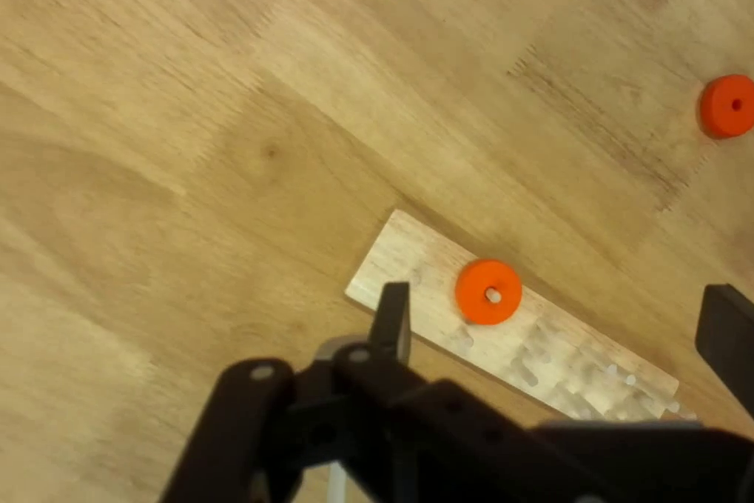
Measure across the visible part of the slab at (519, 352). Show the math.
Real size ≈ 5.4 cm
Opposite edges: (502, 382), (550, 302)
Size in the image = √((550 − 502)² + (382 − 302)²) = 93 px
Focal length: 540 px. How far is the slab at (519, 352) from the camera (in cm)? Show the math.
Distance from the camera = focal length × real size ÷ size in the image = 540 × 5.4 ÷ 93 = 31.4 cm
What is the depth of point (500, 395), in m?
0.322
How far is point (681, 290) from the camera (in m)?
0.346
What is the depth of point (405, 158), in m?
0.291
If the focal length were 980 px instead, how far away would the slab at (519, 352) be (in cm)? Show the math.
Distance from the camera = focal length × real size ÷ size in the image = 980 × 5.4 ÷ 93 = 56.9 cm
